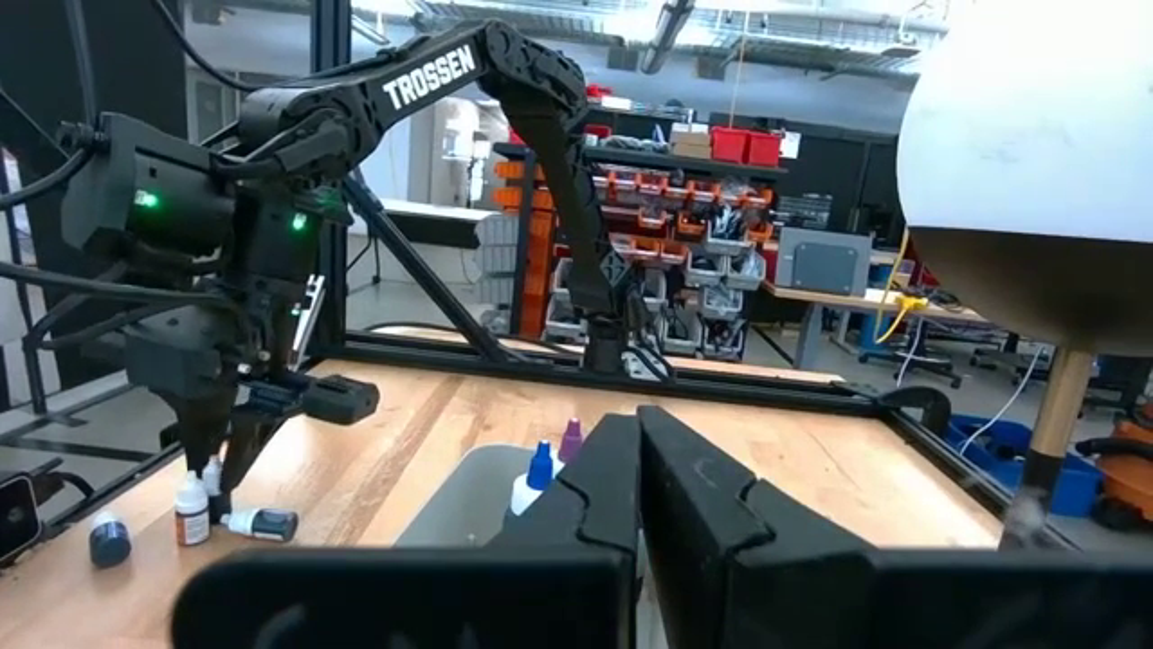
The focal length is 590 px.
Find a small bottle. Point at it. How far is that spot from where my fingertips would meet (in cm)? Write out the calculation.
Where the fingertips would meet: at (636, 427), depth ≈ 10.9 cm
Small bottle: at (193, 529), depth ≈ 37.6 cm
Forward = object depth − fingertip depth = 37.6 − 10.9 = 26.7 cm
Right of the fingertips ≈ -26.2 cm
Down from the fingertips ≈ 11.2 cm
Distance = √(forward² + right² + down²) = √(26.7² + (-26.2)² + 11.2²) = 39.0 cm
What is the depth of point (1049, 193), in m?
0.235
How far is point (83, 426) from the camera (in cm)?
221.1
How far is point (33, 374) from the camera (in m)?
2.277
